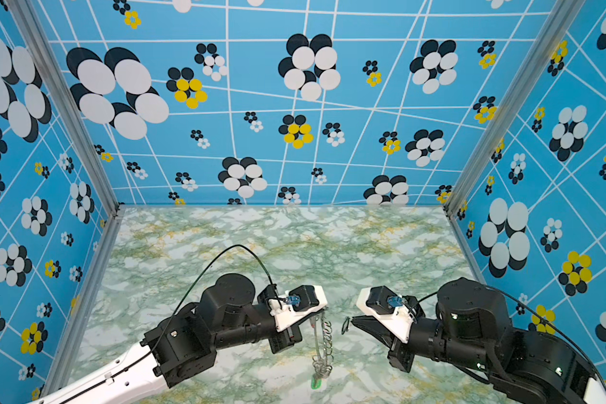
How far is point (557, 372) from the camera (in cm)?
39.9
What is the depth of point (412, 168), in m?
1.110
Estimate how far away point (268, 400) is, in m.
0.830
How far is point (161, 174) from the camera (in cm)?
116.4
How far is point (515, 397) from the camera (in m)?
0.417
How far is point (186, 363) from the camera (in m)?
0.473
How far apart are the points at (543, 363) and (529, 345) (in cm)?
2.9
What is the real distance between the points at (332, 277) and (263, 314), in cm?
53.9
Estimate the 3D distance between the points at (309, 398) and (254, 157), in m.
0.708
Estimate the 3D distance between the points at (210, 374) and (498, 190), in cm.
95.2
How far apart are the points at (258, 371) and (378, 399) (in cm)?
28.9
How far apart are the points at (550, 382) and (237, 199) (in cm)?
99.2
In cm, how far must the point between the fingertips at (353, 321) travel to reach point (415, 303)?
10.8
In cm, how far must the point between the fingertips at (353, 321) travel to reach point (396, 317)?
13.2
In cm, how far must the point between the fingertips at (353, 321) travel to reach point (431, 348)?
14.0
